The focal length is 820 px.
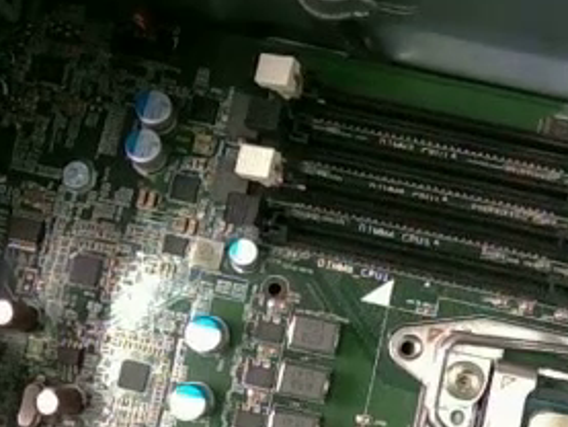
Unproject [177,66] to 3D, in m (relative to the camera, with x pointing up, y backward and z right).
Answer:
(0.034, -0.194, -0.025)

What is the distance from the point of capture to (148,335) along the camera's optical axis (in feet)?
0.599

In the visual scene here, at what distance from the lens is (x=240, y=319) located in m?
0.182

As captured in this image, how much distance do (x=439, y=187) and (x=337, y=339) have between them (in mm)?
42

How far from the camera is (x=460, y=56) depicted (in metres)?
0.189

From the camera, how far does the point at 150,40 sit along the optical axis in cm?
19.6

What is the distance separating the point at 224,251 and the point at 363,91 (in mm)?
49

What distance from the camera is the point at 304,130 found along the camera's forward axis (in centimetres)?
17.9

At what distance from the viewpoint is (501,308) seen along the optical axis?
180 mm

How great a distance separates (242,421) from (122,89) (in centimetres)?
8.2

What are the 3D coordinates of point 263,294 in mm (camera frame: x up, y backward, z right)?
(-18, -183, -5)

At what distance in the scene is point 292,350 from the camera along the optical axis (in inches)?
7.00

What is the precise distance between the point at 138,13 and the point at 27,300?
2.70 inches

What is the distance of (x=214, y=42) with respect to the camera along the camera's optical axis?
19.6 cm

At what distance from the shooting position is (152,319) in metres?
0.183

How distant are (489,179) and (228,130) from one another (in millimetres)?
60

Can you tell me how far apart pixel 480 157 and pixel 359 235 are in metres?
0.033

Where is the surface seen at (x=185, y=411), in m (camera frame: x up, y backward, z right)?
(-0.042, -0.171, -0.021)
